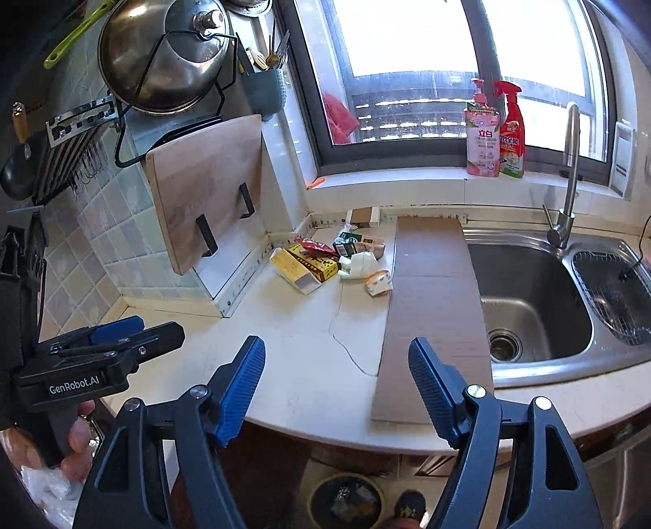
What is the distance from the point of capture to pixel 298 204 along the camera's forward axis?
2.381 ft

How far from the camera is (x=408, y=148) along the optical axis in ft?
2.356

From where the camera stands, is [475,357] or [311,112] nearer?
[475,357]

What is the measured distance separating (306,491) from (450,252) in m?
1.087

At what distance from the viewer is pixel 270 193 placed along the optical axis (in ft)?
2.074

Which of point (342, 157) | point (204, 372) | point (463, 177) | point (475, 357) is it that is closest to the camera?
point (475, 357)

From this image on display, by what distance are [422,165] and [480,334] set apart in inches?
22.55

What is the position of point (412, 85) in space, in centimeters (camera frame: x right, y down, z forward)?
(24.9, -60.8, 60.3)

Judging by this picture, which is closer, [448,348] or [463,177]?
[448,348]

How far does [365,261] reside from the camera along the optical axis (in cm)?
58.4

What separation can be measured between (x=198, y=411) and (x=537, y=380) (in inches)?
19.45

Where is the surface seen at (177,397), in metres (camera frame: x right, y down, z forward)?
(-0.351, 0.267, 0.447)

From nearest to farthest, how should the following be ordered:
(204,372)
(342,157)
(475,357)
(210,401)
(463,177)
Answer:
(210,401) → (475,357) → (204,372) → (463,177) → (342,157)

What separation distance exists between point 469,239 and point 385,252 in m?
0.250

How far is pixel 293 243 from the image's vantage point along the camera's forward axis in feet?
2.428

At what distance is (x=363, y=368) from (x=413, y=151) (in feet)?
2.198

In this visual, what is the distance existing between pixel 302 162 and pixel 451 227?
1.545ft

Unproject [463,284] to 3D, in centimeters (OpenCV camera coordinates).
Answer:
(28.2, 1.3, 50.6)

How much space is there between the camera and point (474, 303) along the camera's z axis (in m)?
0.460

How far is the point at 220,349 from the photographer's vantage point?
0.519m

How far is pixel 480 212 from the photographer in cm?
65.7

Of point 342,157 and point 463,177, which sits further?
point 342,157

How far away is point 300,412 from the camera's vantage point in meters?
0.386
